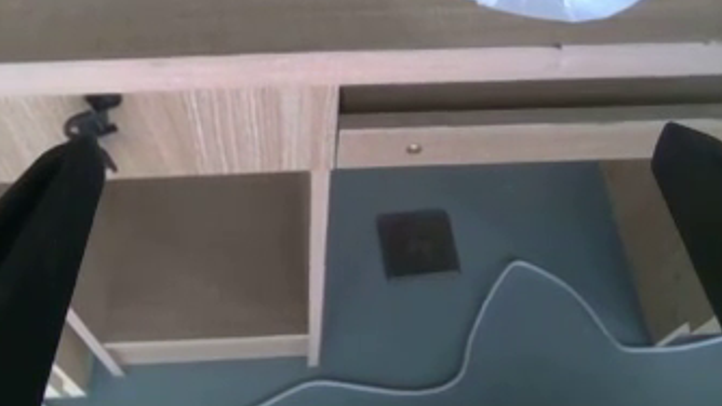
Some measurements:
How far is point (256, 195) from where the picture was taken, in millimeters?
1000
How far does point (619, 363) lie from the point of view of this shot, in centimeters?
104.6
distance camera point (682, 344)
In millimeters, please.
1064
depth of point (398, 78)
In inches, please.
15.8
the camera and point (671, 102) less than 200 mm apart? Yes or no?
No.
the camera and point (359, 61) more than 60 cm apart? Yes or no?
No.
